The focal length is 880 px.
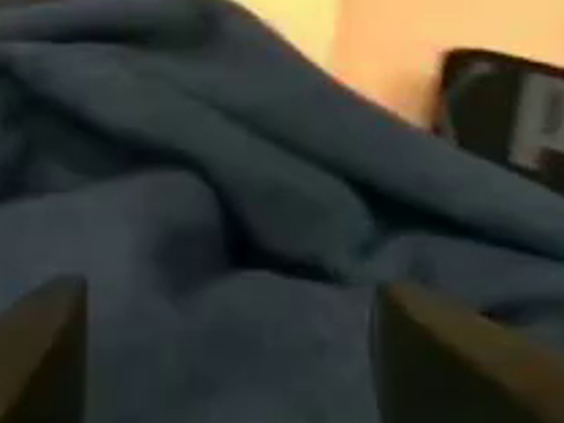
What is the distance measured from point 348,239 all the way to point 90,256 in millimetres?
53

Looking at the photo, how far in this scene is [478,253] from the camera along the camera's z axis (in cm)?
18.9

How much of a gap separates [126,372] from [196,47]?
70 millimetres

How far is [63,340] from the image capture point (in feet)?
0.28

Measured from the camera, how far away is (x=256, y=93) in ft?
0.60

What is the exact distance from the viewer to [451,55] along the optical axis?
242 millimetres

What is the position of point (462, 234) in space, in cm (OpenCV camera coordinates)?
(3.6, 0.5, 19.2)

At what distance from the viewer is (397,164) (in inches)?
7.35

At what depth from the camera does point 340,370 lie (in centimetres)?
17.4

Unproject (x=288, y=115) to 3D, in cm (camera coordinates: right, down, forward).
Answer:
(0.1, -2.0, 18.5)

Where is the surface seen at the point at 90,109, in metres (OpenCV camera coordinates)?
(-0.039, -0.021, 0.175)

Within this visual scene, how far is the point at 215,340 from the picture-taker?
170 mm

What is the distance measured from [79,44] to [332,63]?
0.274 ft

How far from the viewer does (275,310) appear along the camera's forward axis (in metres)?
0.18

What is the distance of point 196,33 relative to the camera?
18.7 cm

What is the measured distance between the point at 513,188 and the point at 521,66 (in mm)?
51

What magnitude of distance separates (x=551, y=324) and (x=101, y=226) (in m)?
0.09
